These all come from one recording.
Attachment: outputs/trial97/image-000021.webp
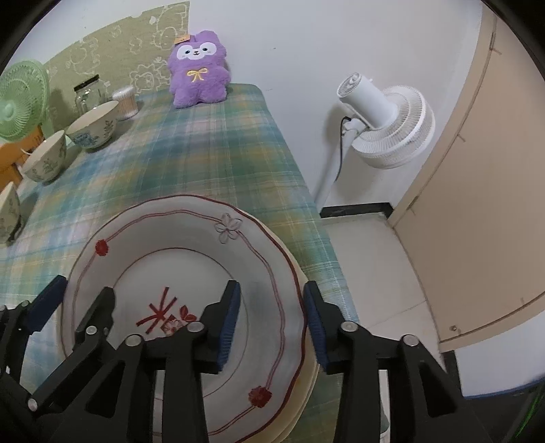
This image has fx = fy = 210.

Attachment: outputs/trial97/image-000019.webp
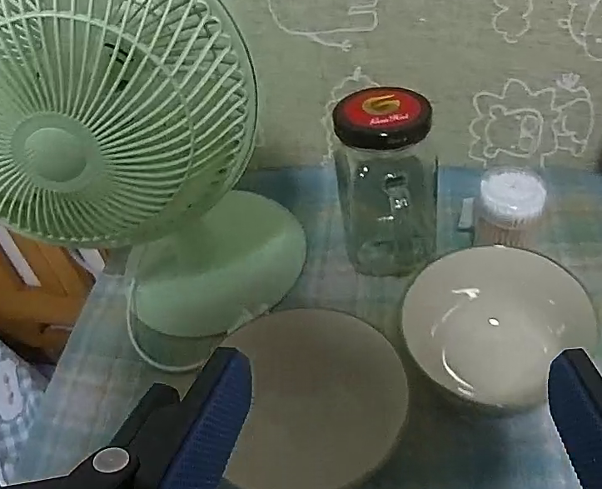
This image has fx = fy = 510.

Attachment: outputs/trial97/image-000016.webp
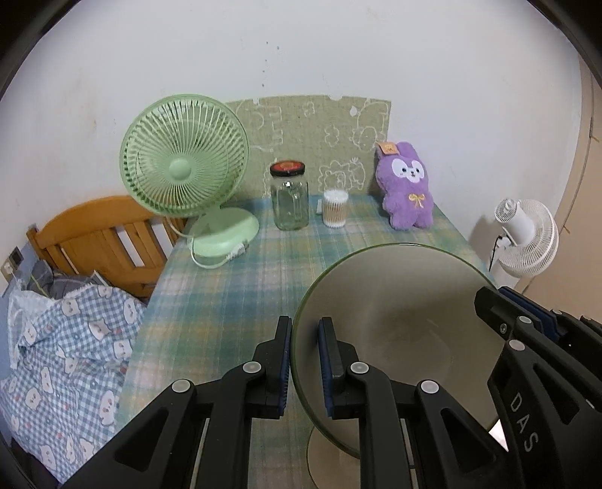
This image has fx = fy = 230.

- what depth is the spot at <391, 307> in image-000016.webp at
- 14.4 centimetres
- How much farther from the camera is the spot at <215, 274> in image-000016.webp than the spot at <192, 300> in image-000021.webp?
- 28.1 centimetres
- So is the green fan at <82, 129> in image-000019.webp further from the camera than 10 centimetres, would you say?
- Yep
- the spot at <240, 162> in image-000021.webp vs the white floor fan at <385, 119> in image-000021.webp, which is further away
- The white floor fan at <385, 119> in image-000021.webp
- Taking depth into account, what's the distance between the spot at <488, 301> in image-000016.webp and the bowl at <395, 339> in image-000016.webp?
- 6.9 centimetres
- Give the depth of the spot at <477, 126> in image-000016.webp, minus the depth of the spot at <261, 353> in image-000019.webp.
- 12.7 centimetres
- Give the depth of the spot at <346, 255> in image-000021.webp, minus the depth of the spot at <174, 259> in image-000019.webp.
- 59.7 centimetres
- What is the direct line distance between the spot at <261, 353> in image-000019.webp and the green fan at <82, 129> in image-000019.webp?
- 17.2 centimetres
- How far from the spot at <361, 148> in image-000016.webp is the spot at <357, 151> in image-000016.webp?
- 1.4 centimetres
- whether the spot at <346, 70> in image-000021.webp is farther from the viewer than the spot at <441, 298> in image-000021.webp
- Nope
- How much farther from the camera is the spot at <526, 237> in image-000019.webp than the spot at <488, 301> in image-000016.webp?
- 27.8 centimetres
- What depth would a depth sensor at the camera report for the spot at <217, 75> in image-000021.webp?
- 34.5 centimetres
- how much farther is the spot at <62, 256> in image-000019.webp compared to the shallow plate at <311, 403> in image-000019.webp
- 35.9 centimetres
